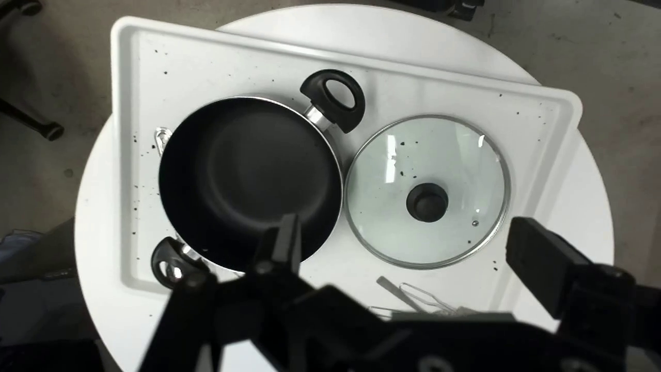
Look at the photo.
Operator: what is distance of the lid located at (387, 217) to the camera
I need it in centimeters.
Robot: 60.6cm
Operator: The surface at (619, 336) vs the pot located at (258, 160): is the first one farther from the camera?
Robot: no
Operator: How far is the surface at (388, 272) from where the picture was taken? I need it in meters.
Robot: 0.646m
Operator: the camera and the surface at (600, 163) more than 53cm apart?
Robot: yes
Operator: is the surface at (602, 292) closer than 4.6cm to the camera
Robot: no
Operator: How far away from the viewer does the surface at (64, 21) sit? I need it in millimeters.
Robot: 1330mm
